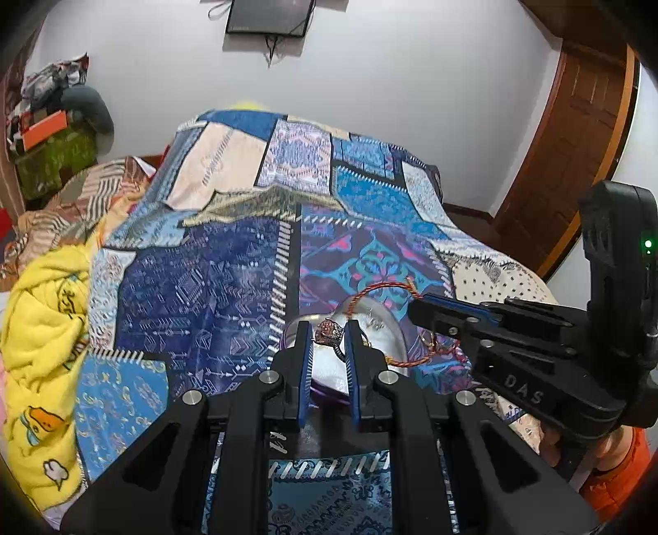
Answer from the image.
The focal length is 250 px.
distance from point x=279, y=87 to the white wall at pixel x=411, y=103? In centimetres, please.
The distance is about 78.0 centimetres.

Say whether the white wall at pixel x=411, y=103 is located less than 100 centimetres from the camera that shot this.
no

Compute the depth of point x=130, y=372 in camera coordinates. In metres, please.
Estimated at 0.175 metres.

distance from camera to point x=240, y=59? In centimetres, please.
Approximately 91.8 centimetres.

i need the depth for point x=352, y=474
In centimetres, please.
12.7 centimetres from the camera.

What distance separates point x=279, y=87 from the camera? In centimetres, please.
That's 108.2 centimetres.

